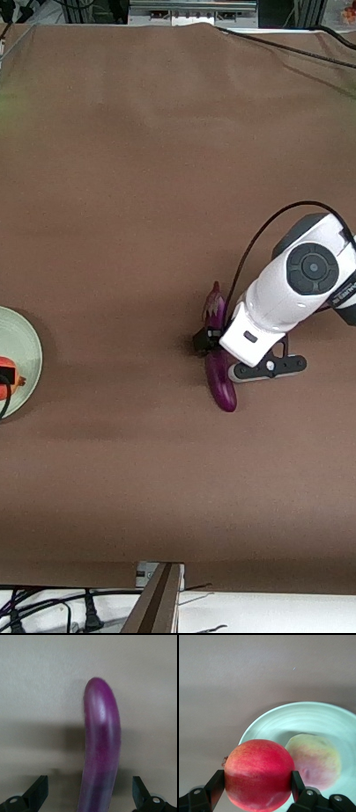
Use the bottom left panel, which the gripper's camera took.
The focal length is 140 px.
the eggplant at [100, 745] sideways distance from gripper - right 1.1 centimetres
